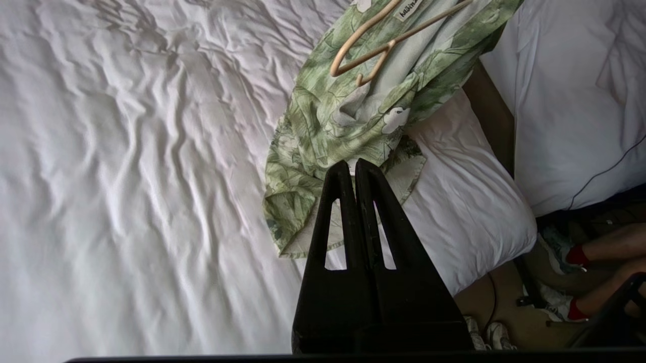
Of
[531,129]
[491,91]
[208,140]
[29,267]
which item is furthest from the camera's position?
[491,91]

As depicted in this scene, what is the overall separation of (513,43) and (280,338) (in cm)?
134.5

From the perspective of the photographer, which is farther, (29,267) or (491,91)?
(491,91)

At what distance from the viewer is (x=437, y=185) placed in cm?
73.9

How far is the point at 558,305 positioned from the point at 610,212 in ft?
1.489

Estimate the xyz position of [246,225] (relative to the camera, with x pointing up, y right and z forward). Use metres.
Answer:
(-0.069, -0.136, 0.578)

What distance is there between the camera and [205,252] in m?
0.540

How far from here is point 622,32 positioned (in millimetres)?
1122

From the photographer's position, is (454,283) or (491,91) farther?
(491,91)

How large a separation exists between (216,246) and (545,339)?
1.486m

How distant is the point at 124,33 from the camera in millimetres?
622

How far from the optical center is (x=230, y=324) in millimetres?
516

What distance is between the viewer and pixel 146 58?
61.9 centimetres

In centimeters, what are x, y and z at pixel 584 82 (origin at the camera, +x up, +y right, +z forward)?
(34.6, 86.9, 106.6)

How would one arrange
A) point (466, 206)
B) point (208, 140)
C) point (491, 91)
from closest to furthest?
point (208, 140) < point (466, 206) < point (491, 91)

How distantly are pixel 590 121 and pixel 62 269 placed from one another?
4.785ft

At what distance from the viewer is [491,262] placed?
0.755 m

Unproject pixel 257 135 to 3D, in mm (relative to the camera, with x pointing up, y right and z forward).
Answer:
(103, -130, 647)

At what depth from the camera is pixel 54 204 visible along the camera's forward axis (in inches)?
19.36

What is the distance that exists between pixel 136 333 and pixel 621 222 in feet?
5.716

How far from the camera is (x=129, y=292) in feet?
1.594

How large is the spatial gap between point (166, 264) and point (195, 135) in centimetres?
23.6

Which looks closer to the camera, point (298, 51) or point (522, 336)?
point (298, 51)
